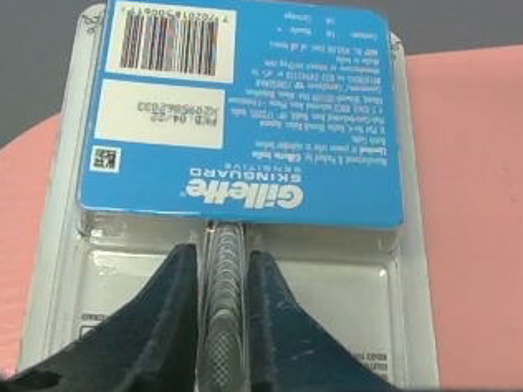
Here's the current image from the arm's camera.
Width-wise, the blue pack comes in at 7.9 cm.
